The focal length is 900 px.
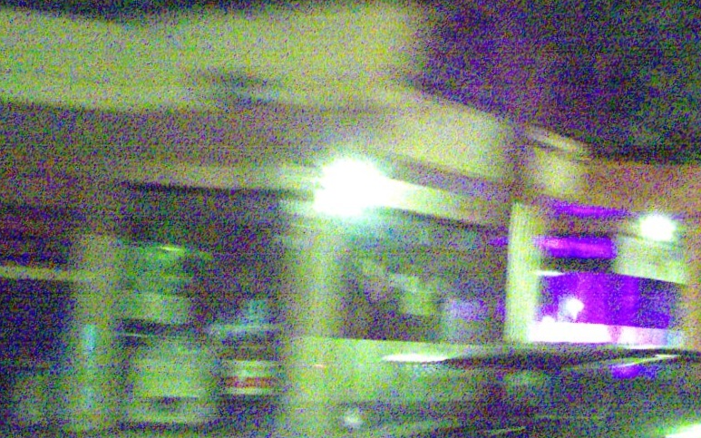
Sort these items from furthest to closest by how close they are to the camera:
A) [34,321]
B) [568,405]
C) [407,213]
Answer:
[34,321] → [407,213] → [568,405]

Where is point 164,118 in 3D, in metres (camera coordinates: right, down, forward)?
(-1.45, -0.75, 7.10)

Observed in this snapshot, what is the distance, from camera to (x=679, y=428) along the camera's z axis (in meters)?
4.33

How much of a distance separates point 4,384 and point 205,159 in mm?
9210

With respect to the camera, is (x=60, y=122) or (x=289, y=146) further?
(x=289, y=146)

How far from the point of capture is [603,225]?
566 inches

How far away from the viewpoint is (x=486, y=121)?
28.7ft

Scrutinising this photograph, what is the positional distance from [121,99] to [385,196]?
4578mm

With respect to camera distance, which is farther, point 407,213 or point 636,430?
point 407,213

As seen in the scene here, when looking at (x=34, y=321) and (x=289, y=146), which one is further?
(x=34, y=321)

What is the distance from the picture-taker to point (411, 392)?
4296 mm

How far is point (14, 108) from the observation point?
22.7 ft

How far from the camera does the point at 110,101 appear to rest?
6758mm

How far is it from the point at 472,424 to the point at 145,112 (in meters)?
3.49

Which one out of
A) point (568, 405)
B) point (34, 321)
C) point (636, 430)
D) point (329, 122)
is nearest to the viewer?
point (568, 405)

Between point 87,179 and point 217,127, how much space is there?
333 cm

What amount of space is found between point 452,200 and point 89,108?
19.0 feet

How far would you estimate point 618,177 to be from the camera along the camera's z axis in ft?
39.5

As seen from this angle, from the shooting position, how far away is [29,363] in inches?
619

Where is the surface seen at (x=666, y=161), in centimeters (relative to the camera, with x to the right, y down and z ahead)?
(411, -70, 1203)

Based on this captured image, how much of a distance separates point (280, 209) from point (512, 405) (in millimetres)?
5492

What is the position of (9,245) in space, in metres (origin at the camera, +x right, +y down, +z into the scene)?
(-4.21, 0.32, 11.02)

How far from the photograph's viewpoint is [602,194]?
12005 millimetres
